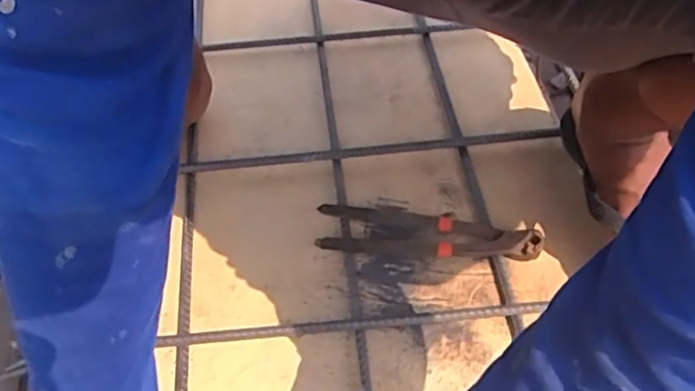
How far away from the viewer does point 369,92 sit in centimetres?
76.7

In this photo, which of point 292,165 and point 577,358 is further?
point 292,165

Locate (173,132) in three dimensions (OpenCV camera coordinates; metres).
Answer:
(-0.100, -0.036, 0.360)

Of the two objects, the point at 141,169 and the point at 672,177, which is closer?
the point at 672,177

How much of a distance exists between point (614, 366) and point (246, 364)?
0.366 m

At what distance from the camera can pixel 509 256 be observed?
61.6cm

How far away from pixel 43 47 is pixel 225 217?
374mm

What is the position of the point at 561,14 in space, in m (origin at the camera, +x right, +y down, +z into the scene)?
(0.140, -0.118, 0.410)

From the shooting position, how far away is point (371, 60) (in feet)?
2.650

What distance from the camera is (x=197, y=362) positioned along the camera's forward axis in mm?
556

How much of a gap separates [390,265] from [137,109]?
348 mm

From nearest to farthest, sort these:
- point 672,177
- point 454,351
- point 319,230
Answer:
1. point 672,177
2. point 454,351
3. point 319,230

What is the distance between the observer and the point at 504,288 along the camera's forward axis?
601 millimetres

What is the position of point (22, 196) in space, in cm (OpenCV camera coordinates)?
(-16.8, 0.0, 32.4)

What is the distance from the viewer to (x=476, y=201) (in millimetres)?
668

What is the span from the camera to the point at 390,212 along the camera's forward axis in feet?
2.177

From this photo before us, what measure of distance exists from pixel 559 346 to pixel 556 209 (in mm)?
391

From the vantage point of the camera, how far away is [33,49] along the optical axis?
0.292 meters

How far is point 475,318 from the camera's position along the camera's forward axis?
581 mm

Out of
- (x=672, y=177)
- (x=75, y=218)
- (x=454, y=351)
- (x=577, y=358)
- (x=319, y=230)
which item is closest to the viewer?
(x=672, y=177)

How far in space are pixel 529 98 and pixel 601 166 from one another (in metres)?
0.208

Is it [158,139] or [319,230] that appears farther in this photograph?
[319,230]

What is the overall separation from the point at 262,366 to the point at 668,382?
379mm
